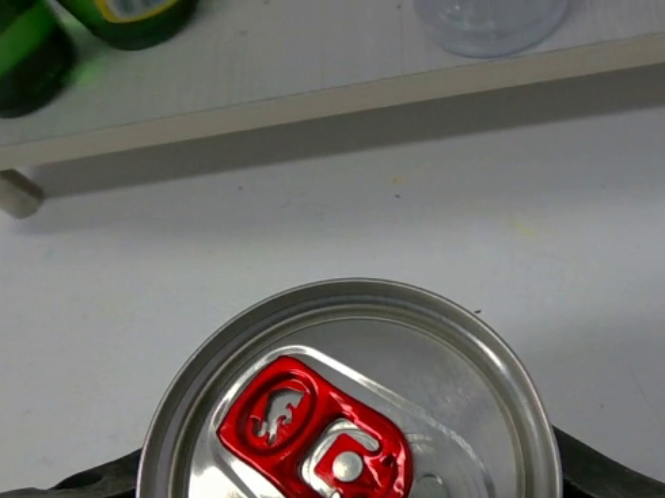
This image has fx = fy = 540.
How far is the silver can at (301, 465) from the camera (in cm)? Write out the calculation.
True size ≈ 5.5 cm
Opposite edges: (141, 465), (558, 465)
Apparent size = 558 - 141 = 417 px
Distance = focal length * true size / apparent size = 540 * 5.5 / 417 = 7.1 cm
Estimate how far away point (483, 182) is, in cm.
27.1
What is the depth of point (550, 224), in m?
0.26
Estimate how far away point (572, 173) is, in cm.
26.4
